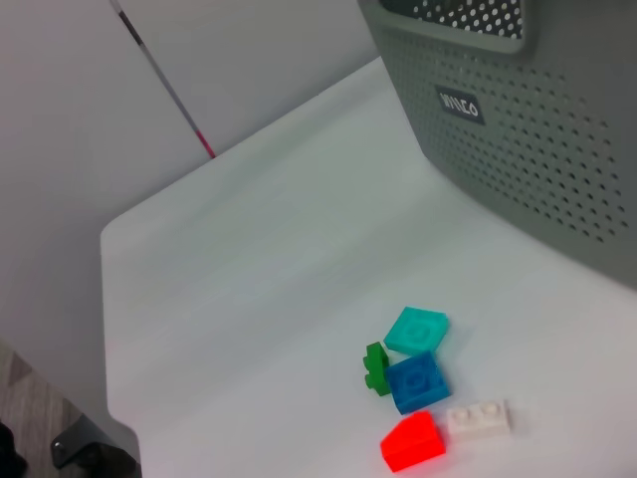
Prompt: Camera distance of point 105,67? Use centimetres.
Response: 74.6

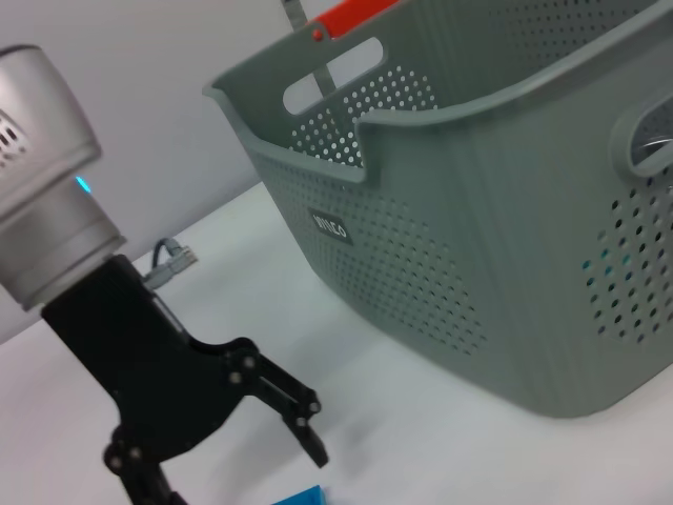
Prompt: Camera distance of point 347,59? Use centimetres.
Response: 88.2

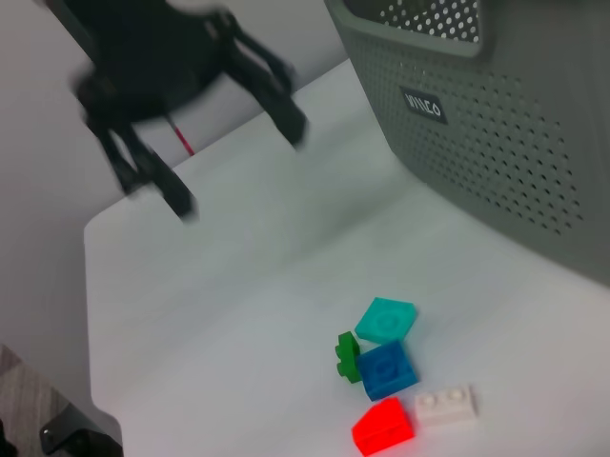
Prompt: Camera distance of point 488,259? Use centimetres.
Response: 40.9

